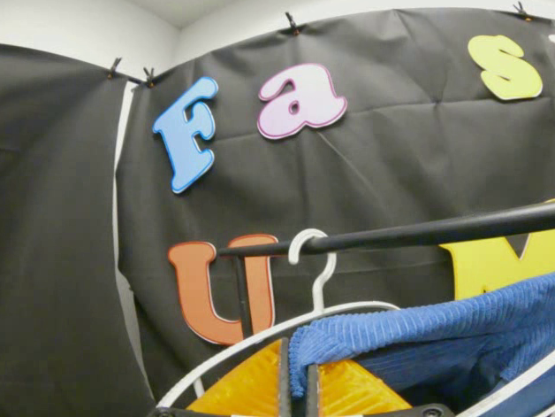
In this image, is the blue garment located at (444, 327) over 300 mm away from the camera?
no
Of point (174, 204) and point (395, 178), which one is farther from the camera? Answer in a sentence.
That would be point (174, 204).
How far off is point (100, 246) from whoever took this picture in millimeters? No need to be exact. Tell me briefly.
657 mm from the camera.
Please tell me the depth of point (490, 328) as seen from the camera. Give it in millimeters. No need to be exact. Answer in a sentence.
It's about 114 mm away.
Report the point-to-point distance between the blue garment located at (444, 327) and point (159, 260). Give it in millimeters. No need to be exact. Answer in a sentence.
They're about 709 mm apart.
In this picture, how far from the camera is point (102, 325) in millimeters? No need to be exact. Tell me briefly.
585 mm or so.
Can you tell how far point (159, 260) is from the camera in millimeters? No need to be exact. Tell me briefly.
695 mm or so.
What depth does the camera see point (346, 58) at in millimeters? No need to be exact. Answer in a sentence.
Its depth is about 590 mm.
